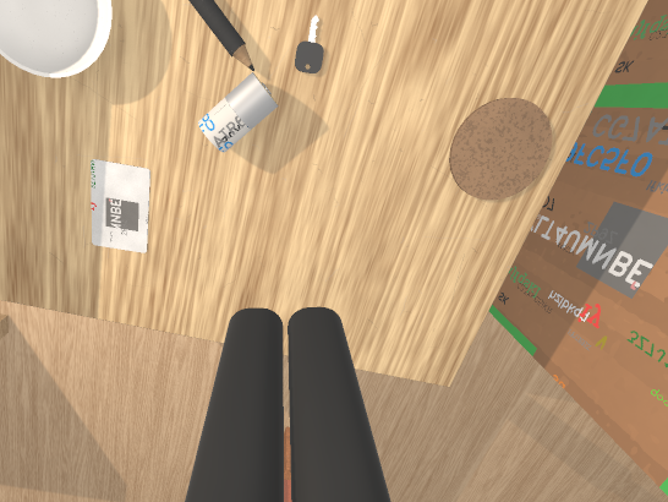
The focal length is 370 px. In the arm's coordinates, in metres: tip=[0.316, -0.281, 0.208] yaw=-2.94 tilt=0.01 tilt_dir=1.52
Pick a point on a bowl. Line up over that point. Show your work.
Bowl: pixel (40, 9)
Where the gripper would land: (284, 156)
Gap right in the image: about -0.192 m
Gap up in the image: about 0.117 m
Image right, in the arm's axes = (cos(yaw), sin(yaw)) = (cos(-2.94), sin(-2.94)) = (-0.980, -0.200)
Image up, in the arm's axes = (-sin(yaw), cos(yaw)) = (0.200, -0.980)
Move = gap right * image right + gap up * image up = -0.192 * (-0.980, -0.200) + 0.117 * (0.200, -0.980) = (0.212, -0.076) m
Goal = tip + move = (0.316, -0.281) + (0.212, -0.076) = (0.528, -0.357) m
Length of the move = sqrt(0.212^2 + (-0.076)^2) = 0.225 m
Lined up already (within 0.02 m)? 0.225 >= 0.02, so no
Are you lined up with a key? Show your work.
Key: pixel (310, 52)
Where the gripper would land: (284, 156)
Gap right in the image: about 0.023 m
Gap up in the image: about 0.085 m
Image right, in the arm's axes = (cos(yaw), sin(yaw)) = (cos(-2.94), sin(-2.94)) = (-0.980, -0.200)
Image up, in the arm's axes = (-sin(yaw), cos(yaw)) = (0.200, -0.980)
Move = gap right * image right + gap up * image up = 0.023 * (-0.980, -0.200) + 0.085 * (0.200, -0.980) = (-0.006, -0.088) m
Goal = tip + move = (0.316, -0.281) + (-0.006, -0.088) = (0.310, -0.369) m
Length of the move = sqrt((-0.006)^2 + (-0.088)^2) = 0.088 m
Lined up (within 0.02 m)? 0.088 >= 0.02, so no
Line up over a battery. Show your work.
Battery: pixel (237, 113)
Where the gripper would land: (284, 156)
Gap right in the image: about -0.037 m
Gap up in the image: about 0.039 m
Image right, in the arm's axes = (cos(yaw), sin(yaw)) = (cos(-2.94), sin(-2.94)) = (-0.980, -0.200)
Image up, in the arm's axes = (-sin(yaw), cos(yaw)) = (0.200, -0.980)
Move = gap right * image right + gap up * image up = -0.037 * (-0.980, -0.200) + 0.039 * (0.200, -0.980) = (0.044, -0.031) m
Goal = tip + move = (0.316, -0.281) + (0.044, -0.031) = (0.360, -0.312) m
Length of the move = sqrt(0.044^2 + (-0.031)^2) = 0.054 m
Lined up already (within 0.02 m)? 0.054 >= 0.02, so no
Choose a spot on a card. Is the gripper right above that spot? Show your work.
Card: pixel (120, 206)
Where the gripper would land: (284, 156)
Gap right in the image: about -0.158 m
Gap up in the image: about -0.045 m
Image right, in the arm's axes = (cos(yaw), sin(yaw)) = (cos(-2.94), sin(-2.94)) = (-0.980, -0.200)
Image up, in the arm's axes = (-sin(yaw), cos(yaw)) = (0.200, -0.980)
Move = gap right * image right + gap up * image up = -0.158 * (-0.980, -0.200) + (-0.045) * (0.200, -0.980) = (0.146, 0.076) m
Goal = tip + move = (0.316, -0.281) + (0.146, 0.076) = (0.462, -0.205) m
Length of the move = sqrt(0.146^2 + 0.076^2) = 0.165 m
Lined up (within 0.02 m)? 0.165 >= 0.02, so no
